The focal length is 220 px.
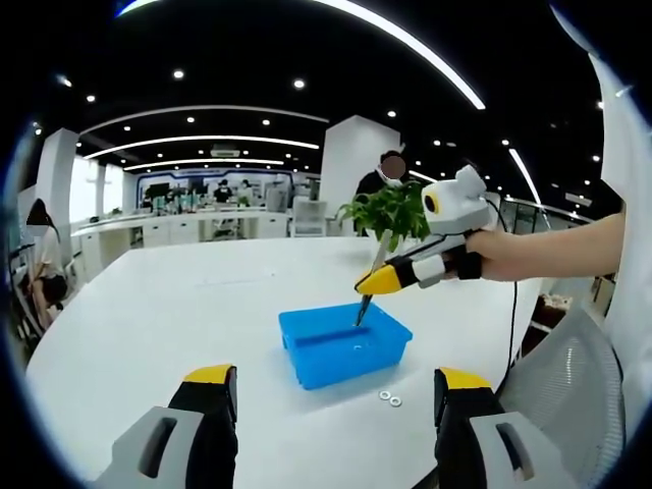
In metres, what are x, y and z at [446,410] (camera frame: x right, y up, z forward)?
(0.045, -0.060, 0.066)

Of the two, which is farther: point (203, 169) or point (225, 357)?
point (203, 169)

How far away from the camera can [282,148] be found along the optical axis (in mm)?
4336

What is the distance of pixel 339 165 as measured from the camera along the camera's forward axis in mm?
3107

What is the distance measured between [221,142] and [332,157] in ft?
9.320

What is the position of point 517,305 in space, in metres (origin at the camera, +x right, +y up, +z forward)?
(0.584, -0.127, 0.514)

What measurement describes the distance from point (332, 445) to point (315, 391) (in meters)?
0.081

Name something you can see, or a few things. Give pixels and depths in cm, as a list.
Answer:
- tweezers [362, 311]: 25.1 cm
- white desk [164, 317]: 31.6 cm
- blue container [336, 370]: 24.1 cm

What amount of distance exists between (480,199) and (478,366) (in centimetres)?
26.9

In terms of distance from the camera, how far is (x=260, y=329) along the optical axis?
0.351m

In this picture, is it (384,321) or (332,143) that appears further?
(332,143)

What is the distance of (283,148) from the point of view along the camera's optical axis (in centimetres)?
434.7

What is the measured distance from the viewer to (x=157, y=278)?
471mm

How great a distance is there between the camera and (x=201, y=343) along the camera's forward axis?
0.913 ft

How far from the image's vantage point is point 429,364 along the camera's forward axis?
29.3 cm

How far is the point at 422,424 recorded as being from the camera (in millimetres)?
185

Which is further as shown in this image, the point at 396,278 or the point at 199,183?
the point at 199,183

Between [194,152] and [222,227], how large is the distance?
226.6 cm
